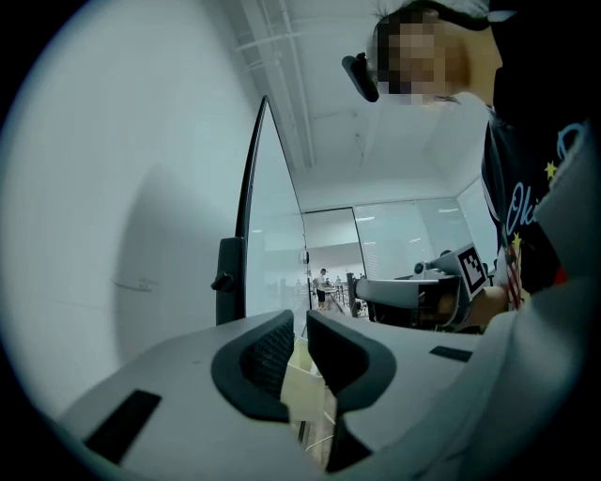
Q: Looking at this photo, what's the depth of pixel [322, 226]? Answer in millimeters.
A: The depth is 2468 mm.
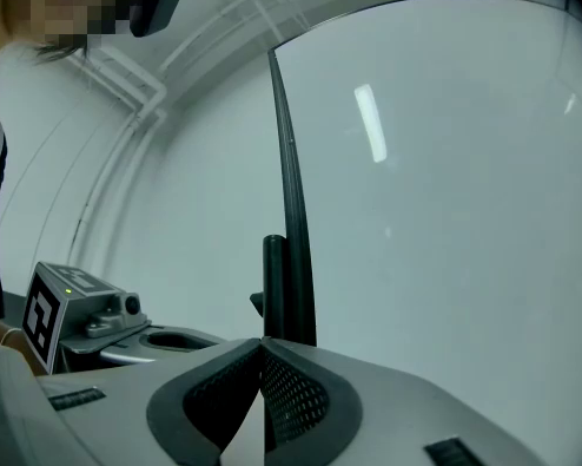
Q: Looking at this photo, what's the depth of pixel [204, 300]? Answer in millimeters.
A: The depth is 608 mm.
